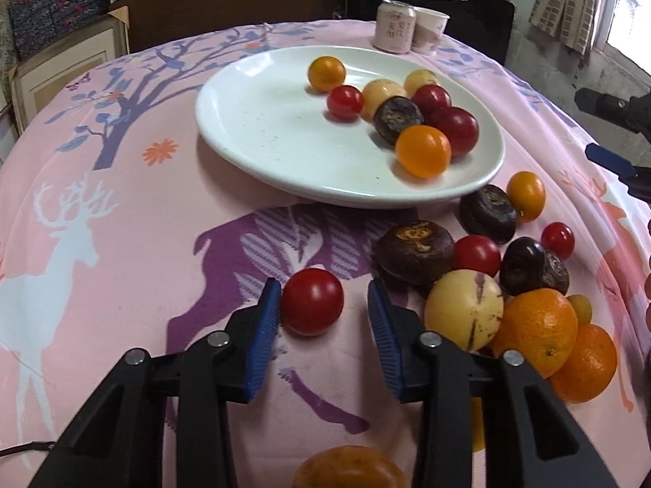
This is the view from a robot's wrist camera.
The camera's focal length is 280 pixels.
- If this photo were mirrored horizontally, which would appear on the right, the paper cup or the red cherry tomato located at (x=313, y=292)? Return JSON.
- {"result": "the red cherry tomato"}
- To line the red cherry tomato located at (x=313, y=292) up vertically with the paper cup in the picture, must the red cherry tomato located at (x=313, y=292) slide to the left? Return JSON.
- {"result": "no"}
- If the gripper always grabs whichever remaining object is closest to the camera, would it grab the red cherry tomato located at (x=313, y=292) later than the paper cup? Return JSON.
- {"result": "no"}
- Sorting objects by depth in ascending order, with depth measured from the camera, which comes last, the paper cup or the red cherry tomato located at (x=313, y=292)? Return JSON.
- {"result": "the paper cup"}
